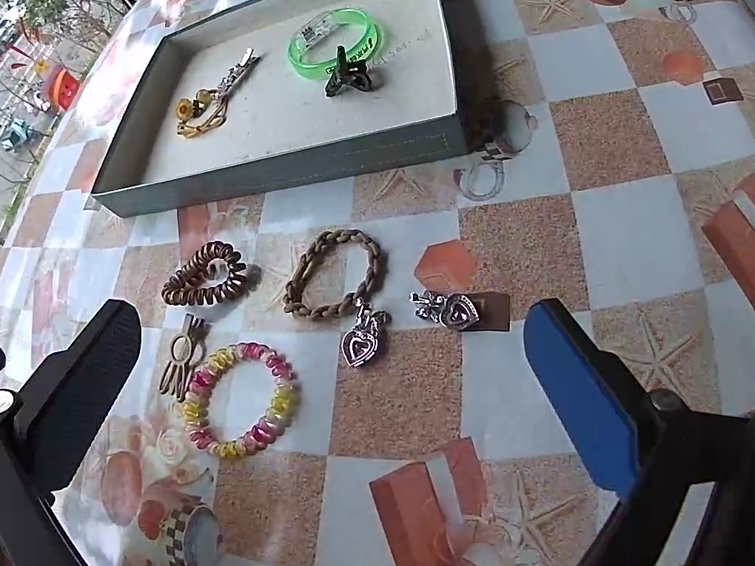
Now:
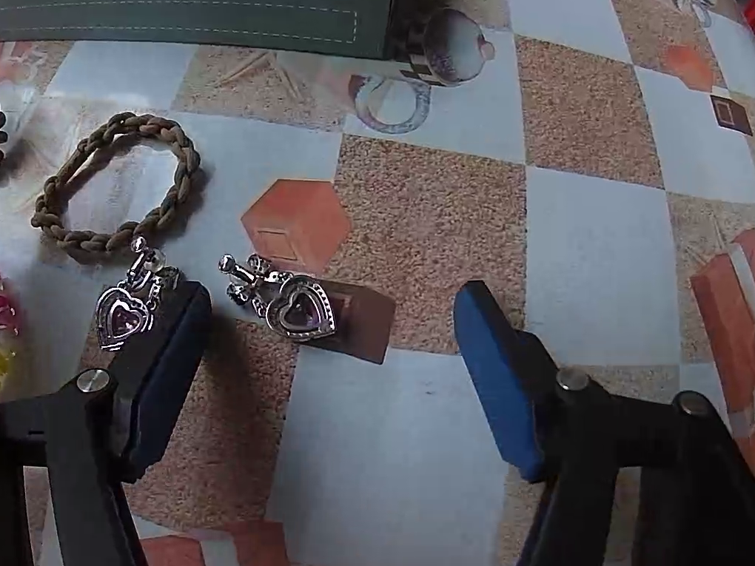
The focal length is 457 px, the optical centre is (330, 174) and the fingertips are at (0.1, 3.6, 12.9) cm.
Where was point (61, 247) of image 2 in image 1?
[309, 319]
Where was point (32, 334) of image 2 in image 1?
[298, 373]
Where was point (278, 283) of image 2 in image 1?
[442, 301]
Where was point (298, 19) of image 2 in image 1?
[411, 147]
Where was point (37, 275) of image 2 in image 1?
[294, 340]
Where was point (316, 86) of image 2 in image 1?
[434, 183]
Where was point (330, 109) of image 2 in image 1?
[446, 195]
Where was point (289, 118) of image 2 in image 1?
[424, 209]
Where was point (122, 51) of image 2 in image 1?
[303, 192]
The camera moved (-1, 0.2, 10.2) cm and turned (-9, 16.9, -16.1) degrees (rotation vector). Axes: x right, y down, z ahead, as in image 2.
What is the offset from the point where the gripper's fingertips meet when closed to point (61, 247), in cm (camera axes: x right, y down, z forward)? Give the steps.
Same point in image 1: (309, 319)
Lens distortion: too large to triangulate
Depth by eye ≈ 12.4 cm
Right of the camera ≈ -8.4 cm
Down from the camera ≈ 2.3 cm
From the fingertips = (right, down, depth) − fingertips = (-8.4, 2.3, 12.4) − (0.1, 3.6, 12.9) = (-8.5, -1.3, -0.5) cm
Between the fingers? no
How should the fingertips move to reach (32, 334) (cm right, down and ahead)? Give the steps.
Same point in image 1: (298, 373)
Lens distortion: too large to triangulate
Depth by eye ≈ 11.7 cm
Right of the camera ≈ -9.6 cm
Down from the camera ≈ 5.1 cm
From the fingertips = (right, down, depth) − fingertips = (-9.6, 5.1, 11.7) − (0.1, 3.6, 12.9) = (-9.7, 1.5, -1.2) cm
Between the fingers? no
